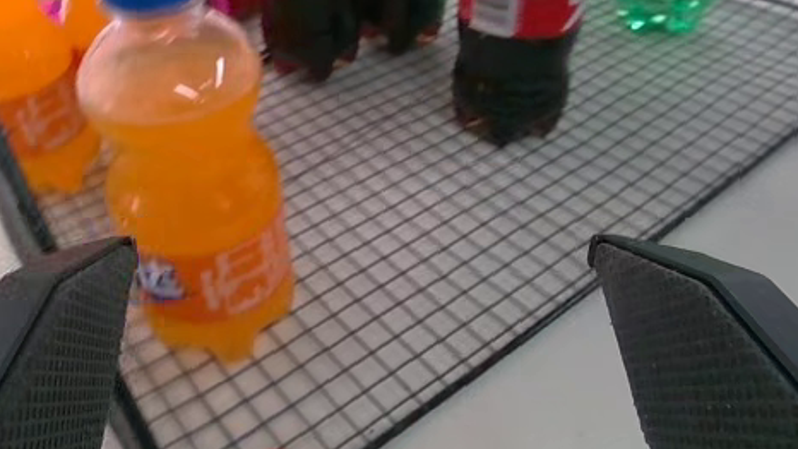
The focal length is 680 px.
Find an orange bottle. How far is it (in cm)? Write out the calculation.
Pixel: (190, 182)
Endpoints: (109, 156), (258, 131)
Apparent span = sqrt((258 - 109)**2 + (156 - 131)**2) = 151 px
Physical span ~ 4.8 cm
Distance from the camera = focal length * physical span / apparent span = 680 * 4.8 / 151 = 21.6 cm
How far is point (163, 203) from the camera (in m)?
0.214
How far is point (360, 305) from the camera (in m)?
0.286
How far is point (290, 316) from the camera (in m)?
0.286
